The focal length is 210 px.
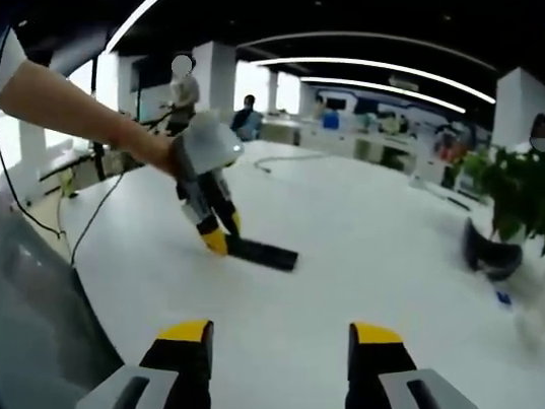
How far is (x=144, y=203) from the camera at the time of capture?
18.40 inches

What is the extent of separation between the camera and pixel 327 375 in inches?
6.10

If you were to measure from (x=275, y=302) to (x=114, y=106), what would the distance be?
12.884 ft

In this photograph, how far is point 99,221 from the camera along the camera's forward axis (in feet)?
1.24

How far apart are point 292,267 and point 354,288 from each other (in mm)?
94

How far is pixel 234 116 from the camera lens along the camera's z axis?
2705 mm

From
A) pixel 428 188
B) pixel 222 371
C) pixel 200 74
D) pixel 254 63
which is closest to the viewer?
pixel 222 371

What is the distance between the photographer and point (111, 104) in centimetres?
250.6

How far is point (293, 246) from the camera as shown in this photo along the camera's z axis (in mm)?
354

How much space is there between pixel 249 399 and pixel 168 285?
18.0cm

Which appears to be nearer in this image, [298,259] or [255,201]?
[298,259]

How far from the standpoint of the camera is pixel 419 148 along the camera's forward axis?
205.7 centimetres

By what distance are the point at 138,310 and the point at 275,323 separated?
0.17m

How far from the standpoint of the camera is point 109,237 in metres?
0.33

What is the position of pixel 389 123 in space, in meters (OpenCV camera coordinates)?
(2.496, -1.803, 3.926)

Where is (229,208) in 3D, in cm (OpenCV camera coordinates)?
(-6.8, 0.6, 34.1)

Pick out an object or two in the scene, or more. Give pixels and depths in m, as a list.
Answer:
- remote (262, 253): 0.318 m

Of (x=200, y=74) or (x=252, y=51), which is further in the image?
(x=252, y=51)
